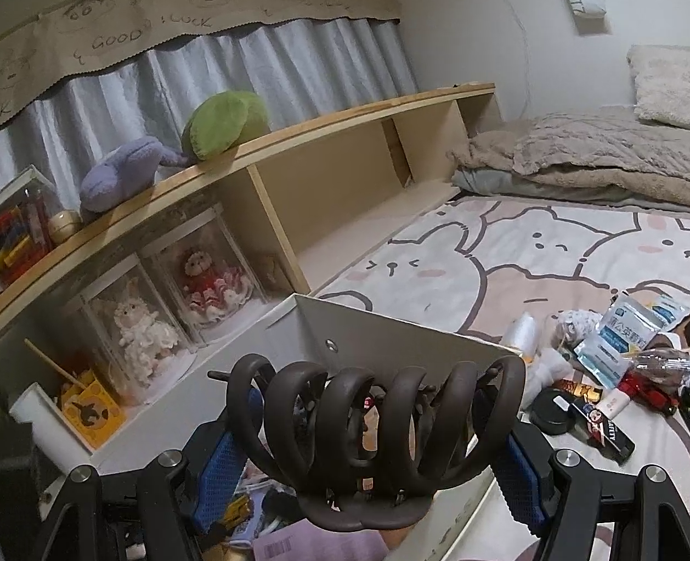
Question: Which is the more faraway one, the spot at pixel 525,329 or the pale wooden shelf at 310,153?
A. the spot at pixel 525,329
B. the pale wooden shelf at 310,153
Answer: B. the pale wooden shelf at 310,153

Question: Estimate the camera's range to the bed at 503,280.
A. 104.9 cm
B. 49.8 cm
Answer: B. 49.8 cm

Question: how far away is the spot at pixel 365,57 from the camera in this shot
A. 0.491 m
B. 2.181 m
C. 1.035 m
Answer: C. 1.035 m

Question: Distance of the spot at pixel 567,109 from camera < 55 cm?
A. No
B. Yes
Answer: A. No

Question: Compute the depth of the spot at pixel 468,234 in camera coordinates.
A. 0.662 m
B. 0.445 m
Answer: A. 0.662 m

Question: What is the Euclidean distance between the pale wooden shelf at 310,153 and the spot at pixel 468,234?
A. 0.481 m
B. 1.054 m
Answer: A. 0.481 m

